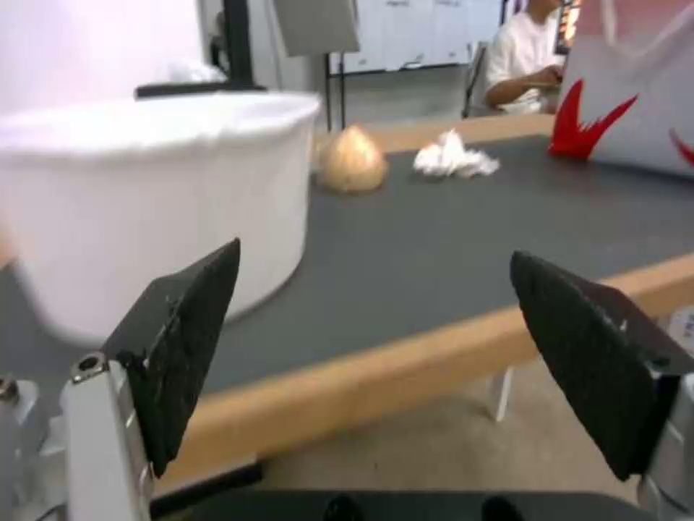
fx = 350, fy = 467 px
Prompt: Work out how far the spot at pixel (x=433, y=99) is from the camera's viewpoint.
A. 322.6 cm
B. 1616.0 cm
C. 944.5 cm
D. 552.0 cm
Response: A

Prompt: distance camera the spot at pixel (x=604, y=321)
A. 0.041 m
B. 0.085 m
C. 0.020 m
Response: B

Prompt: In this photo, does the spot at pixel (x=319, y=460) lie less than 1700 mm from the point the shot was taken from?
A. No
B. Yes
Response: B

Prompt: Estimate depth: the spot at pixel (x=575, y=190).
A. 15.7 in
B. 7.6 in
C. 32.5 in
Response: A

